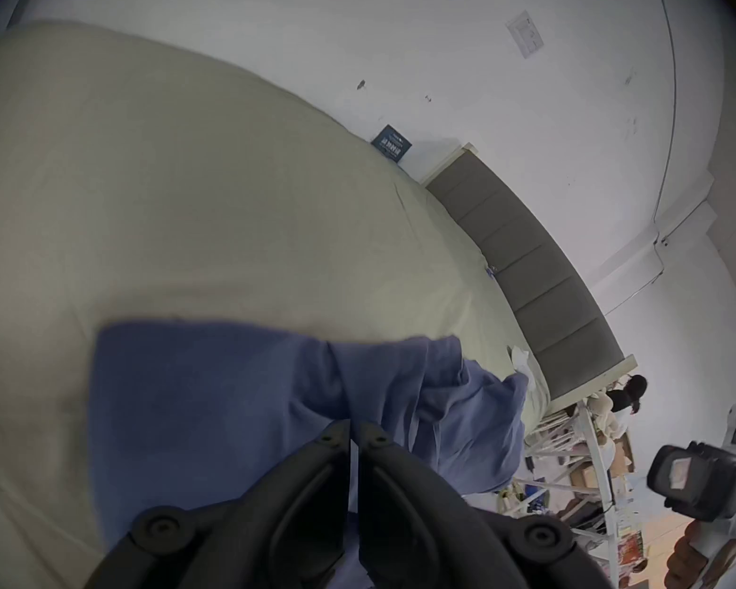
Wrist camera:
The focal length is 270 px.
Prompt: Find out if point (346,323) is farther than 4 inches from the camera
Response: Yes.

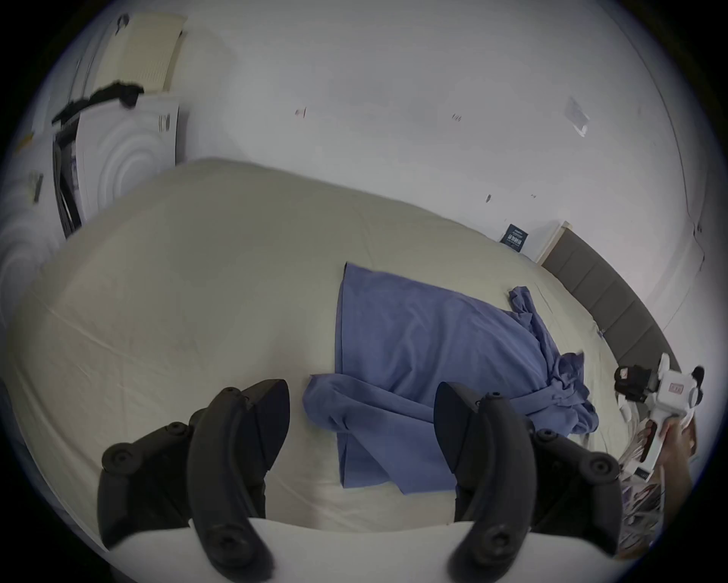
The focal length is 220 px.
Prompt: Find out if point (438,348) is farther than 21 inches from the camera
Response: No.

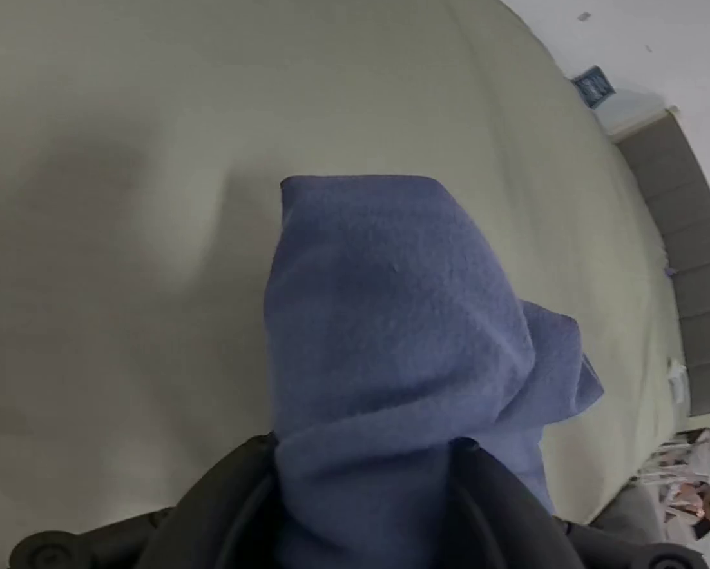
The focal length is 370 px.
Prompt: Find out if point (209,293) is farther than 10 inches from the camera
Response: No.

